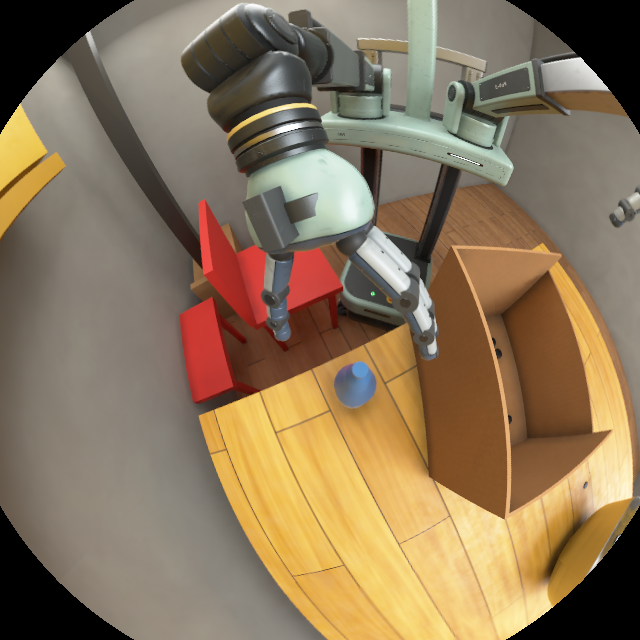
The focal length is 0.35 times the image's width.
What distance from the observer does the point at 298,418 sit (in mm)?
443

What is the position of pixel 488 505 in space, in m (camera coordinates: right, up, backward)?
(0.207, -0.228, -0.148)

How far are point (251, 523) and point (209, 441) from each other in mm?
223

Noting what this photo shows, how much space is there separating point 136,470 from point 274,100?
0.688 meters

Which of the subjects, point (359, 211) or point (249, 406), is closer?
point (359, 211)

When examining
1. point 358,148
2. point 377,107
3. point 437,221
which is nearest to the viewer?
point 377,107

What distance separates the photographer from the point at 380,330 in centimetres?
128.7

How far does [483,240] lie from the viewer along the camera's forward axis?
1520 mm

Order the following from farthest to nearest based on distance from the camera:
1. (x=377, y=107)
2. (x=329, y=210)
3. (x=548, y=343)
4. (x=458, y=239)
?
(x=458, y=239) > (x=377, y=107) > (x=548, y=343) > (x=329, y=210)

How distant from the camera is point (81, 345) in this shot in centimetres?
31.8

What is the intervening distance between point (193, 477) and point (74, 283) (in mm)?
677

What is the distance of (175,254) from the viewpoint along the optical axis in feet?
3.615

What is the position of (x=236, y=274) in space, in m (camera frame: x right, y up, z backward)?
(-0.341, 0.186, -0.855)

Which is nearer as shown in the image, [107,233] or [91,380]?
[91,380]

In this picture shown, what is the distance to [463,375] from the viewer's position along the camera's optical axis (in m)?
0.261

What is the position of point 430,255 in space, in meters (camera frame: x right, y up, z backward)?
(0.617, 0.360, -1.106)

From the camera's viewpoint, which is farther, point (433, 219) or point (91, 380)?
point (433, 219)

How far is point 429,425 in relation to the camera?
38.0 cm

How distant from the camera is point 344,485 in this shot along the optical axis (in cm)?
37.0

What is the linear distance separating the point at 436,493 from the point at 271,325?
0.489 m

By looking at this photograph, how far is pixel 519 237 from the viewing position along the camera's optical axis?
1.517 metres

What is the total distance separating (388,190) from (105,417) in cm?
220.7

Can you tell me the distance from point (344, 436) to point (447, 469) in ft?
0.717
